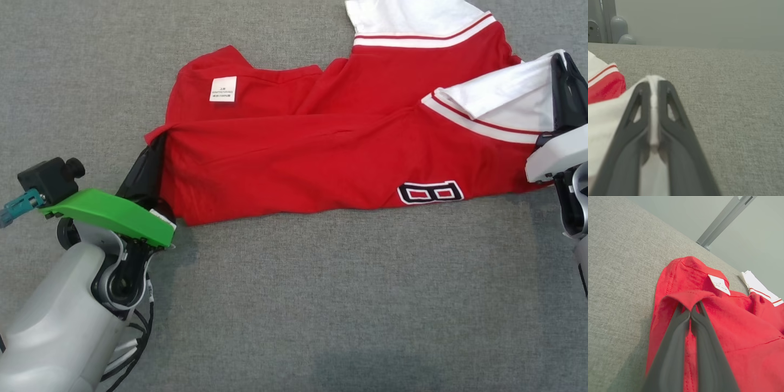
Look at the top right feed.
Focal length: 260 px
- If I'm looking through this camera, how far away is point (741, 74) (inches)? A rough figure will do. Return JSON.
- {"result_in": 9}
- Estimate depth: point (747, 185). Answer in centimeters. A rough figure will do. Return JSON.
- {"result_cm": 16}
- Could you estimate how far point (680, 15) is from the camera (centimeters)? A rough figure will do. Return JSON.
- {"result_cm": 51}
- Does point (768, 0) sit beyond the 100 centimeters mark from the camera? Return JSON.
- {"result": false}
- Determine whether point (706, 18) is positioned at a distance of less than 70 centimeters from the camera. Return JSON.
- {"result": true}
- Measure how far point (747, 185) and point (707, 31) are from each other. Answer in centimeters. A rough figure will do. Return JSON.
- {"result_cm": 42}
